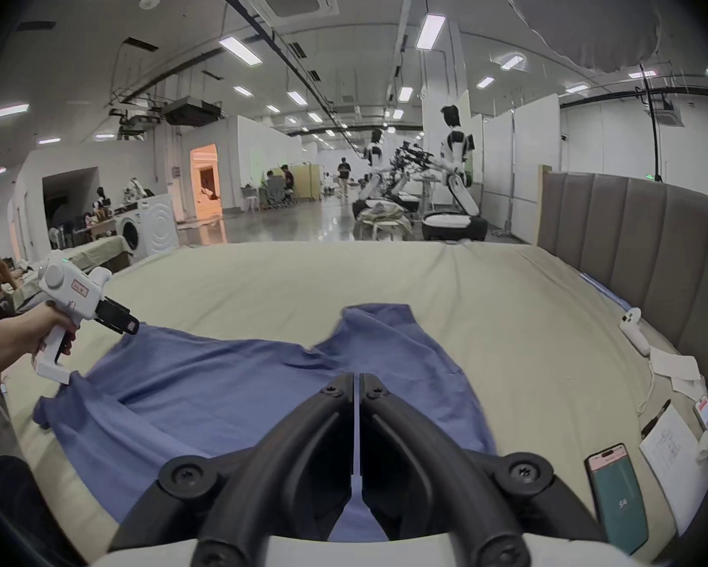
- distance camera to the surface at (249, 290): 1.9ft
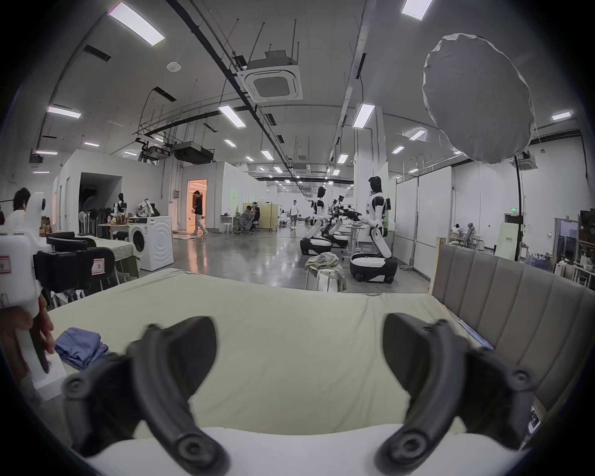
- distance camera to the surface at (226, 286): 3.3ft
